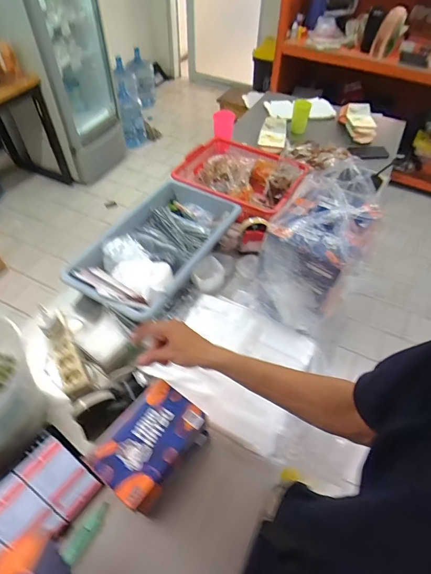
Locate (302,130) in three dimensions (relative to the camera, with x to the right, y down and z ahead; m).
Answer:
(0.438, -0.785, 1.751)

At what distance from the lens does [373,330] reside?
1933 millimetres

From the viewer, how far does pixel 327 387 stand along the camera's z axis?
0.528 metres

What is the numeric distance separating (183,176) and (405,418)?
1.030 m

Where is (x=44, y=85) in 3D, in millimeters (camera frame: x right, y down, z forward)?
(-1163, -1373, 2372)

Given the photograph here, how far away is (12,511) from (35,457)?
0.274 feet

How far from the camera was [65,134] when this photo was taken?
2.536m

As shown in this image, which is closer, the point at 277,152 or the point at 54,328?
the point at 54,328

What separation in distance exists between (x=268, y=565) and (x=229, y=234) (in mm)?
880

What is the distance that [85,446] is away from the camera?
0.725 meters

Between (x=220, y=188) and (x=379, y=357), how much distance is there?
1.282 metres

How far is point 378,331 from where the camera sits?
1.931 meters

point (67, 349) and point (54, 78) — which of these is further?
point (54, 78)

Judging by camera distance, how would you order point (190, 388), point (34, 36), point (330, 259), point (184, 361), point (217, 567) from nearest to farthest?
point (184, 361), point (330, 259), point (190, 388), point (217, 567), point (34, 36)

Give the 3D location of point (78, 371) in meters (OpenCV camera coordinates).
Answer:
(-0.310, 0.192, 0.792)

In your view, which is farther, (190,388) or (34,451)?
(190,388)

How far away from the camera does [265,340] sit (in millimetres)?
869

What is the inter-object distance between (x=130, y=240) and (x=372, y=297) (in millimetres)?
1532

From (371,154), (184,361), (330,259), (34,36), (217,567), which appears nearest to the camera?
(184,361)

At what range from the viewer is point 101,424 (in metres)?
0.715

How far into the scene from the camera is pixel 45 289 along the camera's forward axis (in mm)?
2122

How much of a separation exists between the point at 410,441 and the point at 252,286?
699 mm

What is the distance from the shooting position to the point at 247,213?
1110mm
